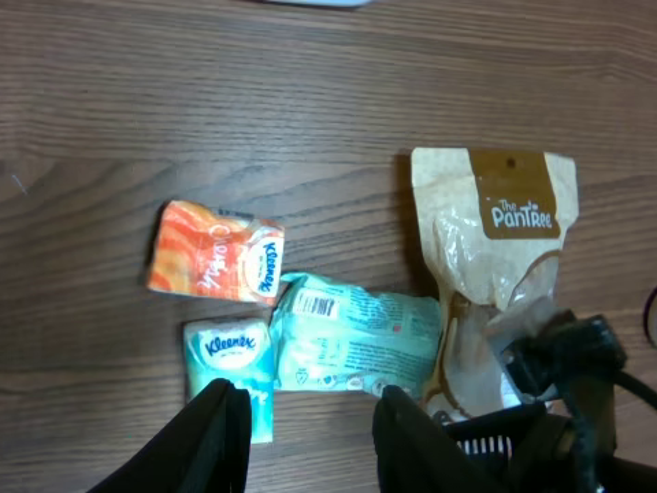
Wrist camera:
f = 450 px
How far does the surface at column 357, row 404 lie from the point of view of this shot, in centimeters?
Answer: Roughly 32 cm.
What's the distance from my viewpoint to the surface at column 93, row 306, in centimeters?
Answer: That's 26 cm.
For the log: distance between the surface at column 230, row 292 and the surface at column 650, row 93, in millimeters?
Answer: roughly 408 mm
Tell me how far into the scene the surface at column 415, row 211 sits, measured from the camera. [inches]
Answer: About 13 in from the camera.
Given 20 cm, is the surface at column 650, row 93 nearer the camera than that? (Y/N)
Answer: N
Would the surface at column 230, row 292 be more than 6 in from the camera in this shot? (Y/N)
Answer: Y
